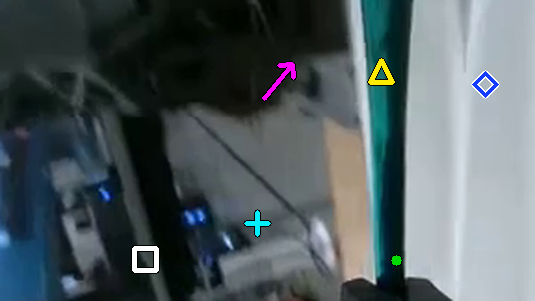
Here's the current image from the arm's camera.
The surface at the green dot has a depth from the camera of 0.10 m.
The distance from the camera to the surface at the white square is 0.87 m.
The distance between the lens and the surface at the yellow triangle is 0.09 m.
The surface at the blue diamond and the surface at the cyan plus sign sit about 3.31 m from each other.
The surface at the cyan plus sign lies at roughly 3.52 m from the camera.
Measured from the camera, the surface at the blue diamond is 0.24 m away.
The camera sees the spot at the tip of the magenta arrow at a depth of 0.28 m.
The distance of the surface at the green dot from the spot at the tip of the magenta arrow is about 0.19 m.
